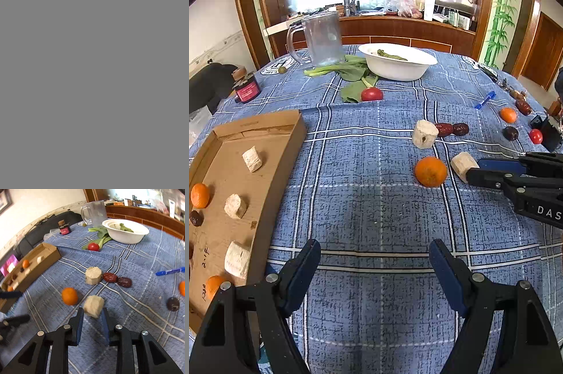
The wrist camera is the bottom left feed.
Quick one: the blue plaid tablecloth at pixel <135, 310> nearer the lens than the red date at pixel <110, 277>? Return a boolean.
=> true
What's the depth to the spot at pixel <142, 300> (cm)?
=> 12.9 cm
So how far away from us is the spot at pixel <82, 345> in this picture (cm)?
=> 10.6 cm
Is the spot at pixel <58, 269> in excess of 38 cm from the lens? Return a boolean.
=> false
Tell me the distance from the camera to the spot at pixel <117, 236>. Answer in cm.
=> 22.8 cm
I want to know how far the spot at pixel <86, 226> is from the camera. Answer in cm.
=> 44.6 cm
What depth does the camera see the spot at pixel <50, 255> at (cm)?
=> 23.4 cm
